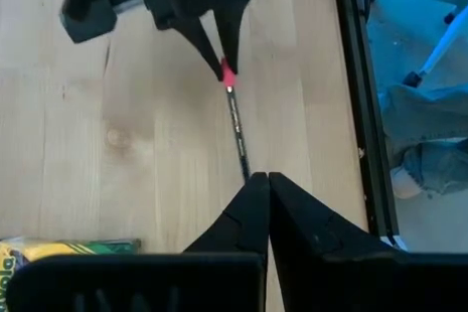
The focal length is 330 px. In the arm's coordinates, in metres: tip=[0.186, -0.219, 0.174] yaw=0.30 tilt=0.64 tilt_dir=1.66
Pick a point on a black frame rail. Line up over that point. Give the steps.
Black frame rail: pixel (352, 81)
Going straight down, the gripper lands at: (213, 213)
Gap right in the picture ≈ 0.136 m
Gap up in the picture ≈ 0.129 m
Picture right, in the arm's axes = (cos(yaw), sin(yaw)) = (cos(0.30), sin(0.30)) = (0.955, 0.296)
Picture up, in the arm's axes = (-sin(yaw), cos(yaw)) = (-0.296, 0.955)
Move = gap right * picture right + gap up * picture up = 0.136 * (0.955, 0.296) + 0.129 * (-0.296, 0.955) = (0.092, 0.163) m
Goal = tip + move = (0.186, -0.219) + (0.092, 0.163) = (0.278, -0.056) m
Distance to move = sqrt(0.092^2 + 0.163^2) = 0.187 m
Lined up already (within 0.02 m)? 0.187 >= 0.02, so no
